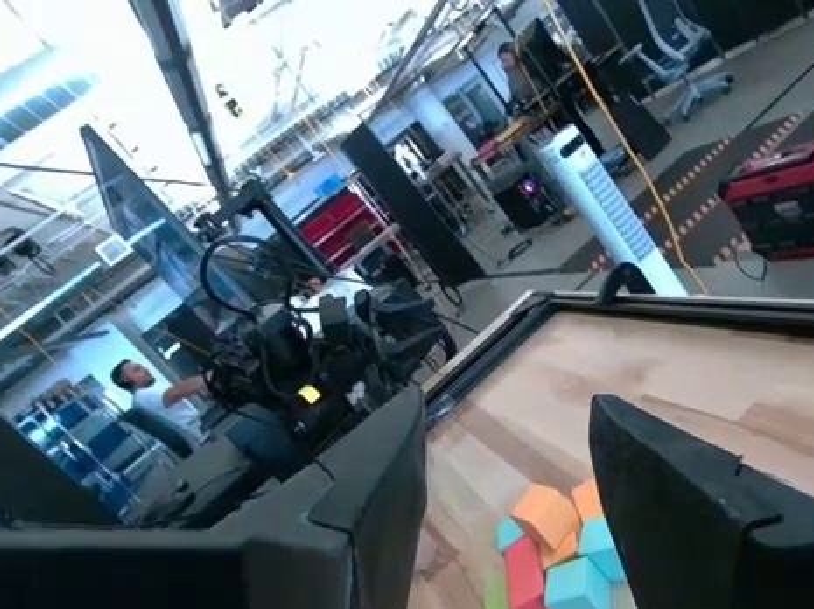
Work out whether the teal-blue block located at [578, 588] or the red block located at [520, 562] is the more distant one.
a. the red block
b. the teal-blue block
a
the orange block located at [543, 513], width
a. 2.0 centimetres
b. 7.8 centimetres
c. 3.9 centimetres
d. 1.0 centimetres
c
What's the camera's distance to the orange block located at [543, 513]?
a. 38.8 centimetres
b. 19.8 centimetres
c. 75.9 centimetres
a
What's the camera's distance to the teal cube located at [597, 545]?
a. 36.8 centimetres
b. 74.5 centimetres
a
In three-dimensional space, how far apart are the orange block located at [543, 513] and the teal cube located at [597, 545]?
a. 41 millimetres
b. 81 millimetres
a
